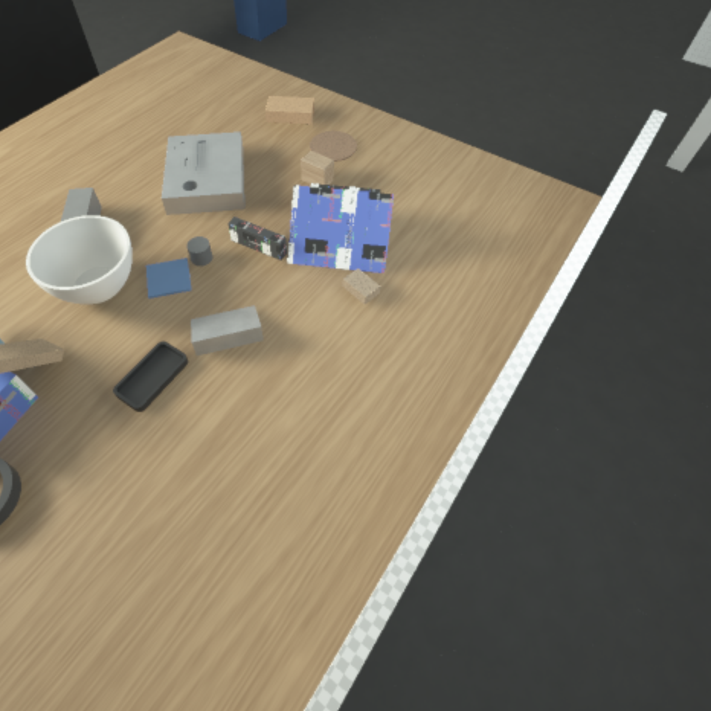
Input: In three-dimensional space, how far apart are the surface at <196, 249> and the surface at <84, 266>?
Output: 19.6 cm
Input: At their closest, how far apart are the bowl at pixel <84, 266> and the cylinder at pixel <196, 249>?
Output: 8.8 cm
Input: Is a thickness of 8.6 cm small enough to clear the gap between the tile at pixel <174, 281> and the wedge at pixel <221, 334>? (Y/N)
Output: N
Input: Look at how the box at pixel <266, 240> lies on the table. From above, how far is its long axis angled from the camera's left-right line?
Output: 26°
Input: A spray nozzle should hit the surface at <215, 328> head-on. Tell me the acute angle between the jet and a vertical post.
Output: 28°
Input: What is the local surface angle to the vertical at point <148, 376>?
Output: 90°
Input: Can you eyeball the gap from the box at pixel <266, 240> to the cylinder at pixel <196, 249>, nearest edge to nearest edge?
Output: 4.4 cm
